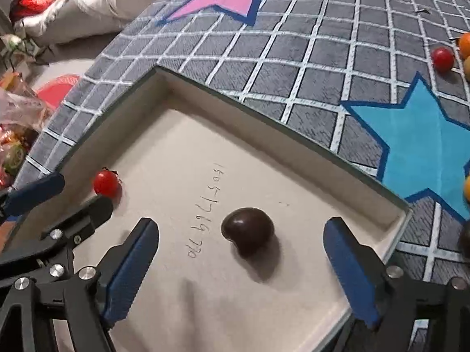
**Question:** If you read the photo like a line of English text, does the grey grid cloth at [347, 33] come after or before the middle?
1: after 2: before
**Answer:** 1

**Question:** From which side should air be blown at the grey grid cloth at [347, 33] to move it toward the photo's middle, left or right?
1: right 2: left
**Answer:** 1

